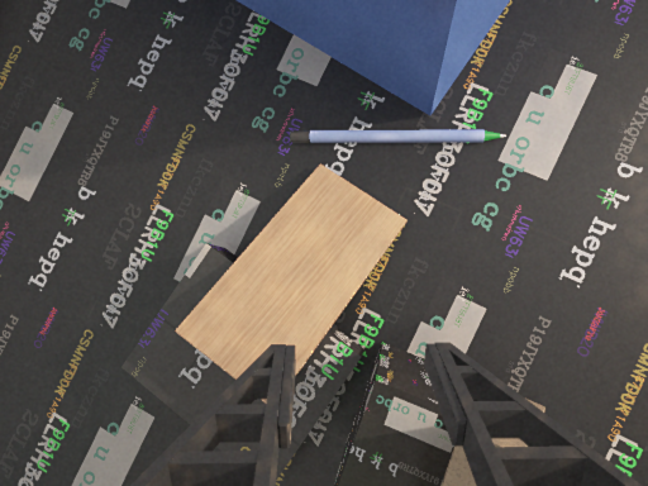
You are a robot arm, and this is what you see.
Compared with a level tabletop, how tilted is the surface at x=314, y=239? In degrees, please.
21
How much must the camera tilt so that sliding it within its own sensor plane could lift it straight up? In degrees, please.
80
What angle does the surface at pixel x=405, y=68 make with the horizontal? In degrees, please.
90
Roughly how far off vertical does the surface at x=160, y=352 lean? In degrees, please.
90
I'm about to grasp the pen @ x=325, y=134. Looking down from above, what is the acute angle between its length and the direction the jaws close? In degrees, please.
3
